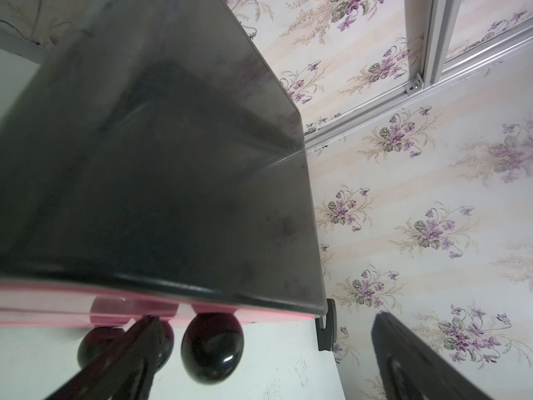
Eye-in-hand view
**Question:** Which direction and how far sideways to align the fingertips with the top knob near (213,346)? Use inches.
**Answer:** Left 1.0 inches

